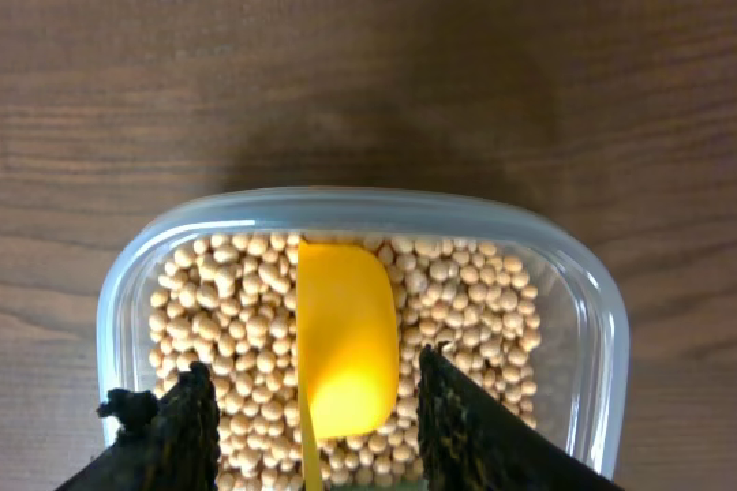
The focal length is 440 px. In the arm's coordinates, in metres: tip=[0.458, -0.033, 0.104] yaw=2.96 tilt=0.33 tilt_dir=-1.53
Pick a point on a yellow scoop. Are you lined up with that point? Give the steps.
Yellow scoop: at (345, 314)
Where the gripper would land: (312, 355)
Offset right in the image: about 0.009 m
Offset up in the image: about 0.010 m
Image right, in the arm's axes = (cos(yaw), sin(yaw)) = (cos(2.96), sin(2.96)) = (-0.984, 0.181)
Image up, in the arm's axes = (-sin(yaw), cos(yaw)) = (-0.181, -0.984)
Move = offset right * image right + offset up * image up = 0.009 * (-0.984, 0.181) + 0.010 * (-0.181, -0.984) = (-0.011, -0.008) m
Target = tip + move = (0.458, -0.033) + (-0.011, -0.008) = (0.447, -0.041) m
Length of the move = sqrt((-0.011)^2 + (-0.008)^2) = 0.014 m
Lined up (within 0.02 m)? 0.014 < 0.02, so yes
